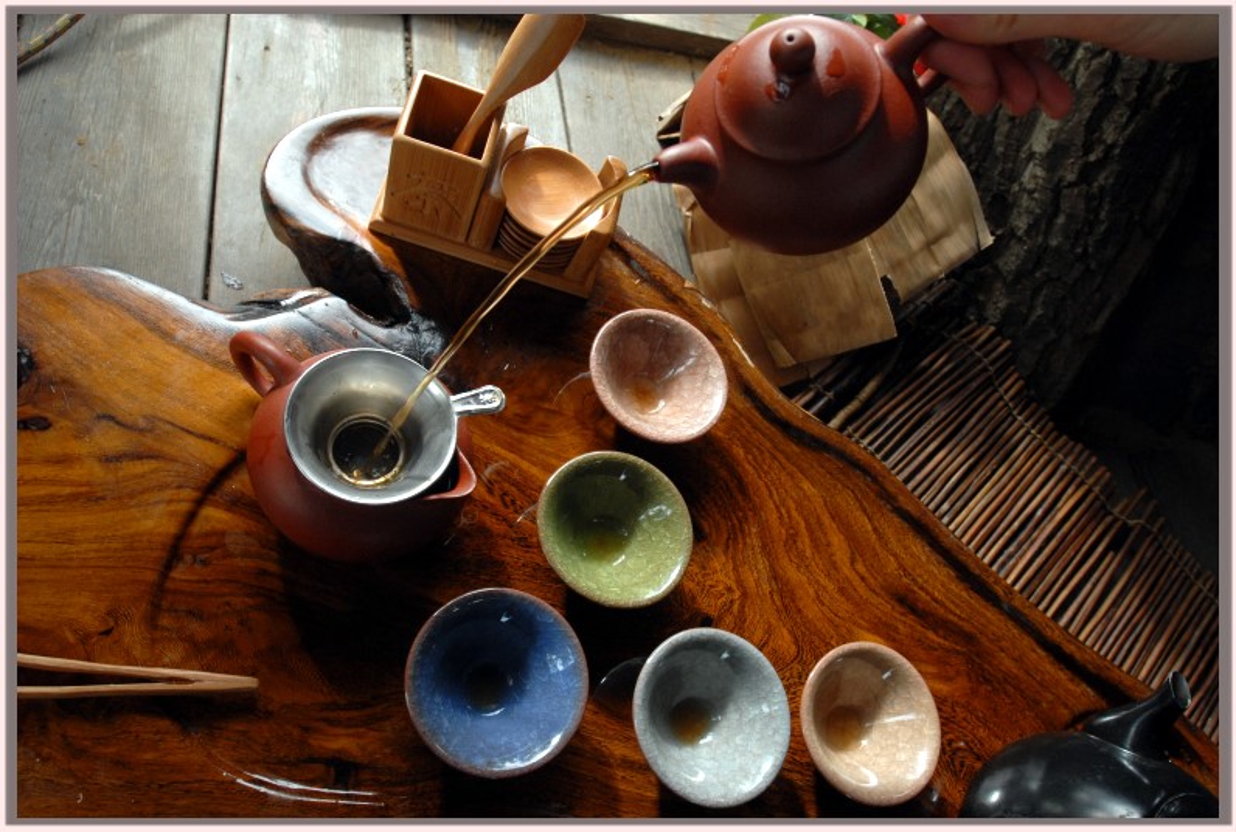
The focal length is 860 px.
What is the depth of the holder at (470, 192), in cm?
48.5
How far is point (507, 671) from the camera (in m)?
0.37
